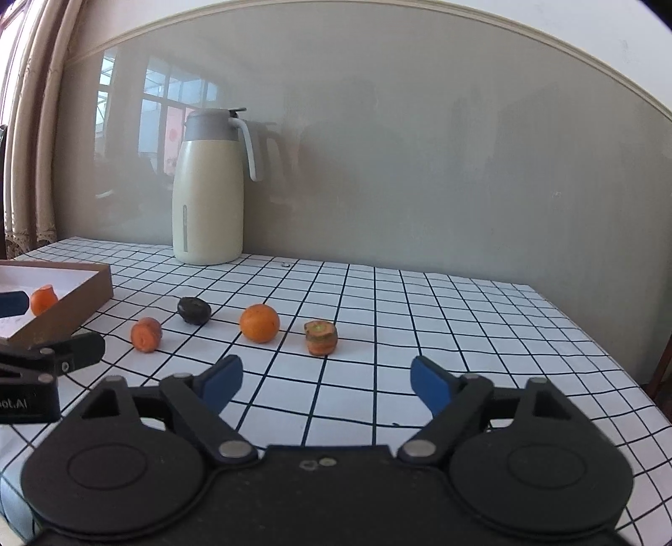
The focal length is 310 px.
Operator: If the camera can't move and both are equally far away, which of the cream thermos jug or the small orange fruit seen at (260, 321) would need a more wide-angle setting to fill the picture?
Robot: the cream thermos jug
Operator: After mirroring the image left-to-right, is the cream thermos jug on the right or left side?
Robot: right
Operator: Is this statement false or true: the dark fruit seen at (192, 310) is larger than the cream thermos jug in real life?
Robot: false
Operator: Is a small rightward camera yaw a good way to centre the cream thermos jug?
Robot: no
Operator: If both were the same real size, which would look bigger in the photo: the cream thermos jug or the dark fruit seen at (192, 310)?
Robot: the dark fruit
Operator: If the image is covered over from the bottom upward, is the cream thermos jug hidden before the dark fruit seen at (192, 310)?
Robot: no
